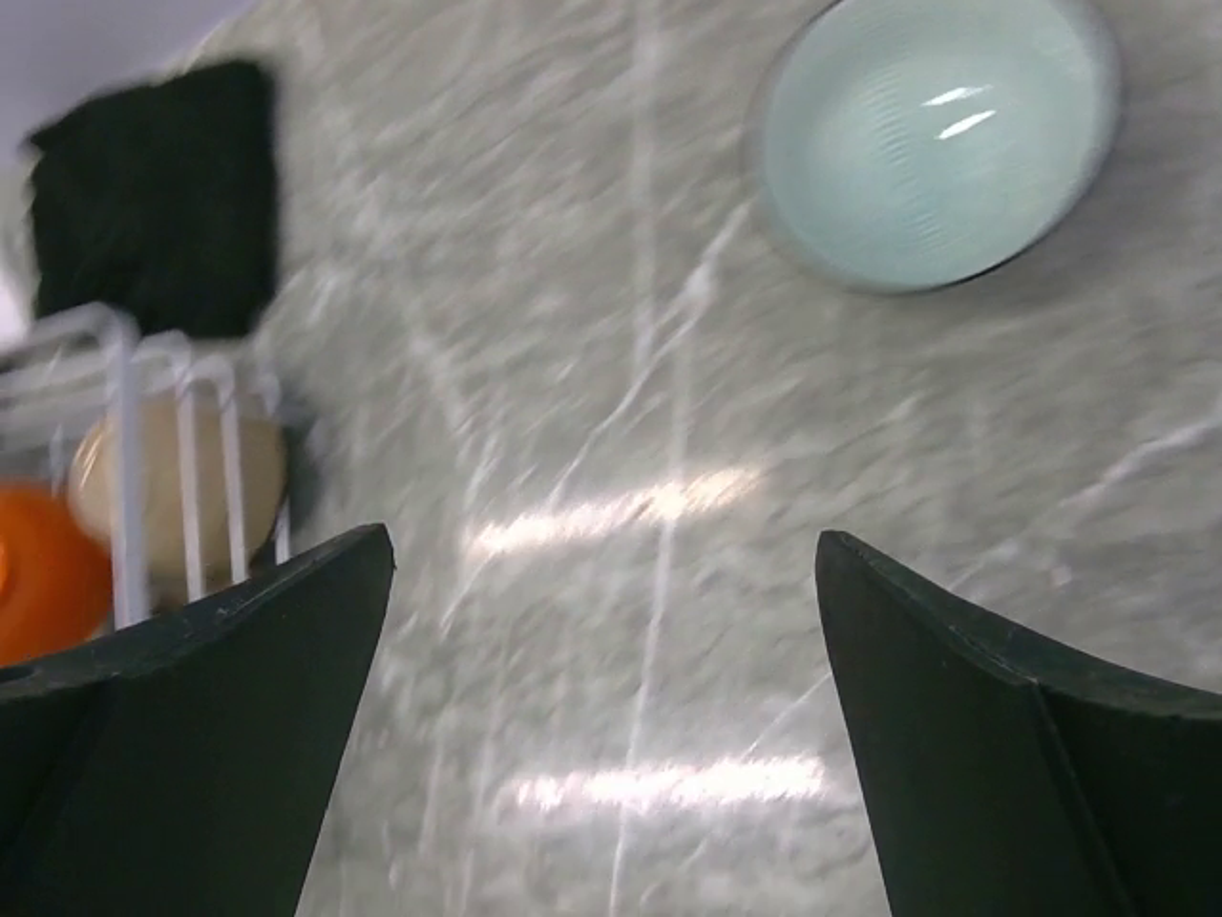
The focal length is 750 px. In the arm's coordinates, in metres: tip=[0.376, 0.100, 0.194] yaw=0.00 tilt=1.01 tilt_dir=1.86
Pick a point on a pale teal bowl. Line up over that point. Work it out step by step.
Pale teal bowl: at (936, 132)
Spot straight below the gripper: (800, 527)
Gap right in the picture ≈ 0.058 m
Gap up in the picture ≈ 0.149 m
Picture right, in the arm's axes = (cos(yaw), sin(yaw)) = (cos(0.00), sin(0.00)) = (1.000, 0.000)
Picture up, in the arm's axes = (-sin(yaw), cos(yaw)) = (0.000, 1.000)
Move = gap right × picture right + gap up × picture up = 0.058 × (1.000, 0.000) + 0.149 × (0.000, 1.000) = (0.058, 0.149) m
New position = tip + move = (0.376, 0.100) + (0.058, 0.149) = (0.434, 0.249) m
Distance to move = √(0.058² + 0.149²) = 0.160 m
Lined up before moving (within 0.02 m)? 0.160 ≥ 0.02, so no
